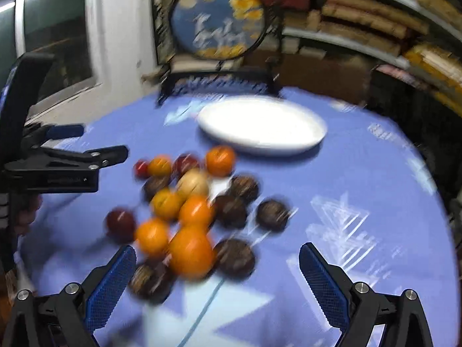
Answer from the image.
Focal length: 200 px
Input: What's the actual width across the big orange at <192, 259>? In cm, please.
Output: roughly 3.7 centimeters
Input: What's the camera's distance to the small red round fruit at <141, 166>? In cm, please.
Output: roughly 28.0 centimeters
Input: Please compare the big orange at <192, 259> and the white oval dish and say which is nearer to the camera.
Output: the big orange
